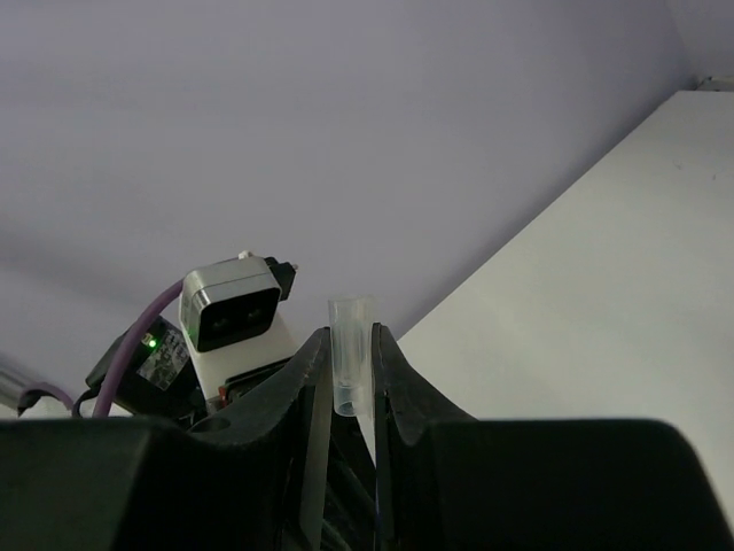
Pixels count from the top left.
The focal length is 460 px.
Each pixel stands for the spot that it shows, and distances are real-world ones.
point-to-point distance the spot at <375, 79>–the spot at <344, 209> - 0.180 m
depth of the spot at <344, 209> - 0.662 m
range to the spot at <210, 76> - 0.556 m
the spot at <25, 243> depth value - 0.588 m
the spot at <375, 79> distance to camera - 0.599 m
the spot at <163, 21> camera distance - 0.520 m
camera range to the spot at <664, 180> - 0.564 m
